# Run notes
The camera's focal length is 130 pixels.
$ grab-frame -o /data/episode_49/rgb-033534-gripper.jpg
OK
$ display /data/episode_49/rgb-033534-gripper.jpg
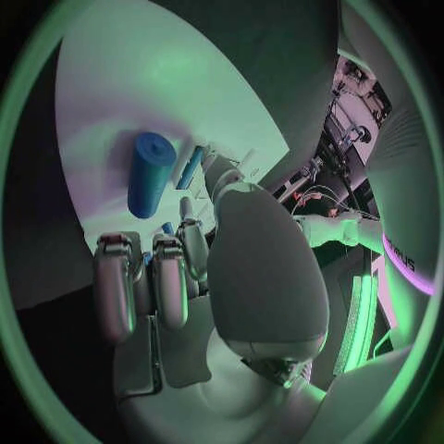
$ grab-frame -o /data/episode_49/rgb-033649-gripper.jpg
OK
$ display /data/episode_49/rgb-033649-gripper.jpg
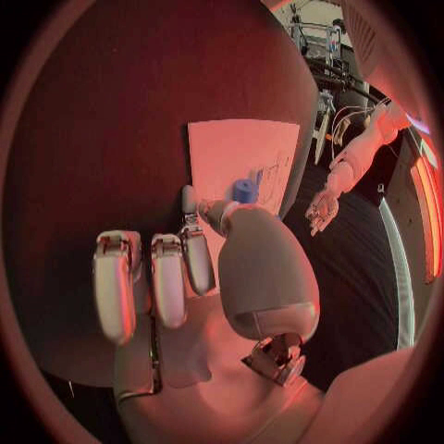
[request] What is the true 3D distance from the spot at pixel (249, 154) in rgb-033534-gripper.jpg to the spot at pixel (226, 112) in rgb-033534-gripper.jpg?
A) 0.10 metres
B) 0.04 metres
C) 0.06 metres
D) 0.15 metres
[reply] A)
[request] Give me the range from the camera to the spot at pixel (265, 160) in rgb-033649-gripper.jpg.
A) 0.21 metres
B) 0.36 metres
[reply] A)
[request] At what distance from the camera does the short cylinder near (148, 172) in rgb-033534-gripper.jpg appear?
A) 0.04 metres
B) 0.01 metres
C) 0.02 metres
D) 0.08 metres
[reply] D)
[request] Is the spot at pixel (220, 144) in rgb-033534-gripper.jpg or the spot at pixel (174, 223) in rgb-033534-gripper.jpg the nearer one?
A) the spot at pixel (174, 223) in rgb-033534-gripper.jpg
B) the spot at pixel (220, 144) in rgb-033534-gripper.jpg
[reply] B)
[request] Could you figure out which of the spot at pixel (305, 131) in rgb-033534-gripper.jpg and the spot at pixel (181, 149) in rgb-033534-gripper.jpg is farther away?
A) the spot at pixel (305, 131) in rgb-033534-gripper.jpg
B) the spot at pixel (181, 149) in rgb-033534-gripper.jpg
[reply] A)
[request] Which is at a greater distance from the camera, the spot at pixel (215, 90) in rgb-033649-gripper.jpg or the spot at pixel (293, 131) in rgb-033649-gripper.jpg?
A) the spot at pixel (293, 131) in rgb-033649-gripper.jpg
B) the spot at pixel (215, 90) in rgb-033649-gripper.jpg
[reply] A)
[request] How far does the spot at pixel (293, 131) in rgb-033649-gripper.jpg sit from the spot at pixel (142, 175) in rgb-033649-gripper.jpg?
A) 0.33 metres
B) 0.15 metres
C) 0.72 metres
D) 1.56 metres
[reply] A)
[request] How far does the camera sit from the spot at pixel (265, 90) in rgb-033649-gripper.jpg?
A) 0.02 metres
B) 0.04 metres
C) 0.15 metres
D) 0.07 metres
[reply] C)
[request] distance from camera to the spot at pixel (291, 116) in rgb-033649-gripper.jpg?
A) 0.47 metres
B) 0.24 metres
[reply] B)
